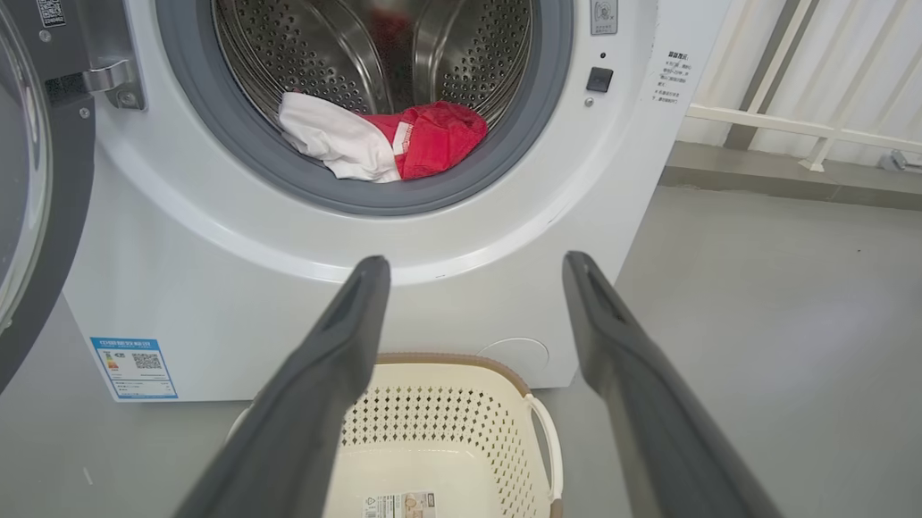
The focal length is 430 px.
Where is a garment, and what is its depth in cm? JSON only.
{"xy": [332, 136], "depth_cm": 41.4}
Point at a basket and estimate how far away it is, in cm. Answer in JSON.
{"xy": [440, 448], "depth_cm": 54.5}
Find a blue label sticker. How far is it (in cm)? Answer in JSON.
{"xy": [129, 357], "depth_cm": 45.3}
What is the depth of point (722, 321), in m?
0.922
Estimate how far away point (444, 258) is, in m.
0.484
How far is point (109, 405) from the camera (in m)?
0.475
